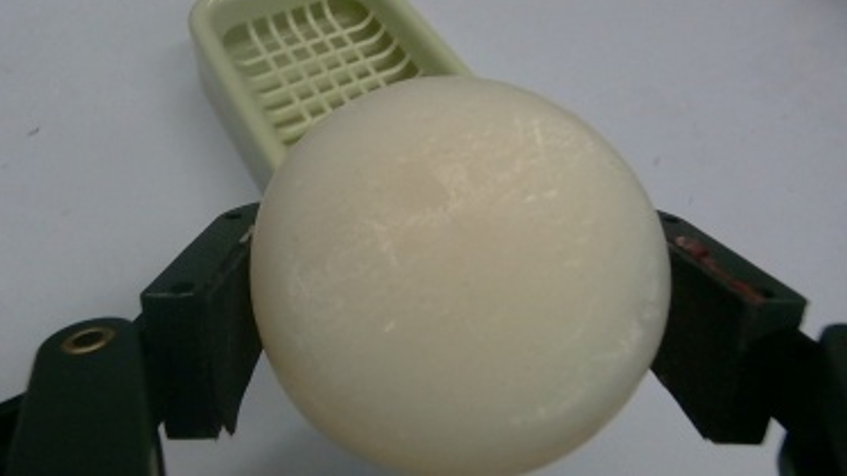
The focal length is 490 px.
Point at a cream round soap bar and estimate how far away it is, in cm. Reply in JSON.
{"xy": [459, 256], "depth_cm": 6.9}
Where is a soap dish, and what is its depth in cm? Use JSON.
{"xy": [310, 34], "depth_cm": 21.4}
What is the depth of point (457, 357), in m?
0.065
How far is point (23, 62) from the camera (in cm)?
20.2
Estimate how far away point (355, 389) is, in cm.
6.5
